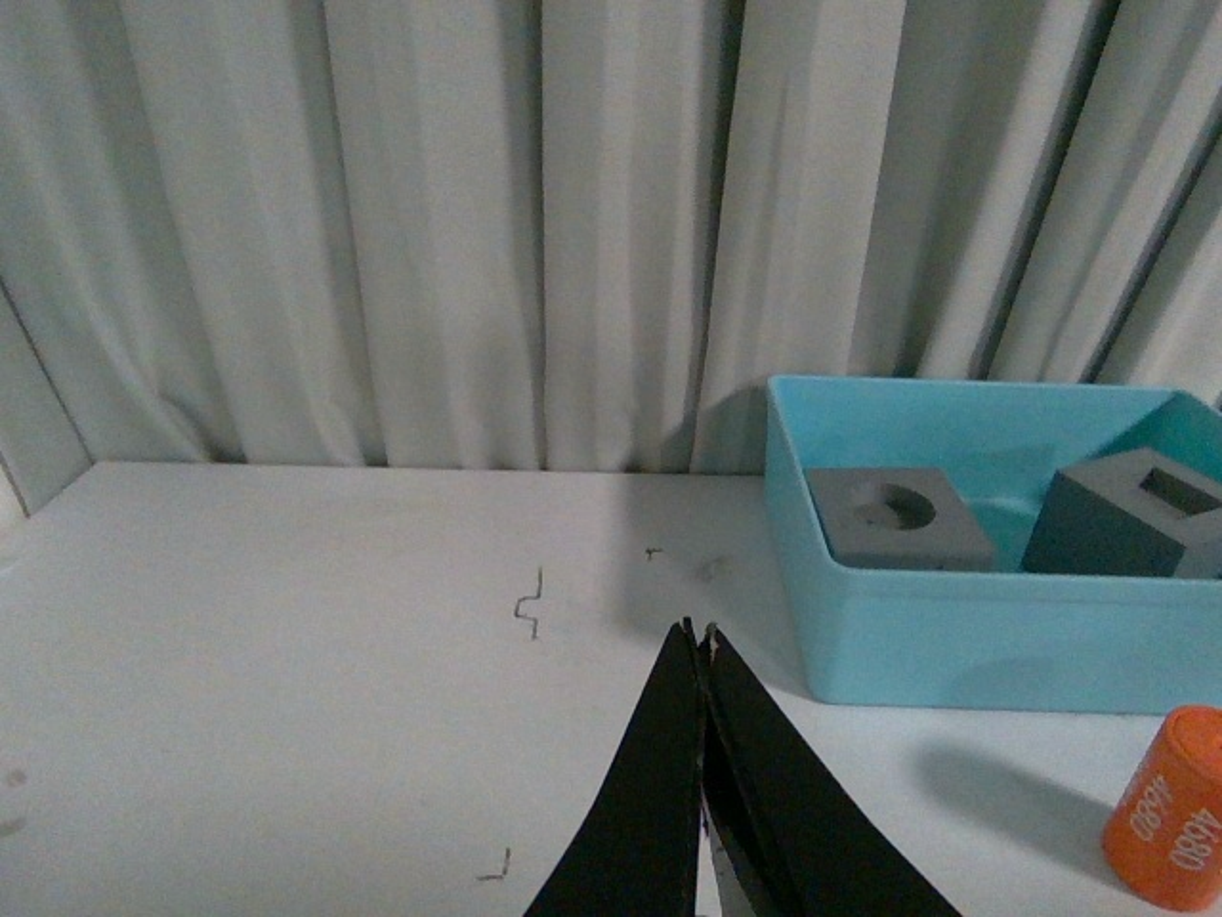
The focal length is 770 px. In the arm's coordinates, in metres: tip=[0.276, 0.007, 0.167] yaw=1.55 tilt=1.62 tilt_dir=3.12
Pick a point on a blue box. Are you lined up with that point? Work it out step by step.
Blue box: at (1058, 660)
Going straight down, the gripper lands: below the image
Offset right in the image ≈ 0.236 m
Offset up in the image ≈ 0.230 m
Image right, in the arm's axes = (cos(yaw), sin(yaw)) = (cos(1.55), sin(1.55)) = (0.021, 1.000)
Image up, in the arm's axes = (-sin(yaw), cos(yaw)) = (-1.000, 0.021)
Move = offset right × image right + offset up × image up = 0.236 × (0.021, 1.000) + 0.230 × (-1.000, 0.021) = (-0.225, 0.241) m
Goal = tip + move = (0.276, 0.007) + (-0.225, 0.241) = (0.051, 0.248) m
Length of the move = √((-0.225)² + 0.241²) = 0.330 m
Lined up (within 0.02 m)? 0.330 ≥ 0.02, so no
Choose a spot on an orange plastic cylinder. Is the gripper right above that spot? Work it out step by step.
Orange plastic cylinder: at (1165, 826)
Going straight down, the gripper lands: below the image
Offset right in the image ≈ 0.235 m
Offset up in the image ≈ 0.136 m
Image right, in the arm's axes = (cos(yaw), sin(yaw)) = (cos(1.55), sin(1.55)) = (0.021, 1.000)
Image up, in the arm's axes = (-sin(yaw), cos(yaw)) = (-1.000, 0.021)
Move = offset right × image right + offset up × image up = 0.235 × (0.021, 1.000) + 0.136 × (-1.000, 0.021) = (-0.131, 0.238) m
Goal = tip + move = (0.276, 0.007) + (-0.131, 0.238) = (0.145, 0.245) m
Length of the move = √((-0.131)² + 0.238²) = 0.272 m
Lined up (within 0.02 m)? 0.272 ≥ 0.02, so no
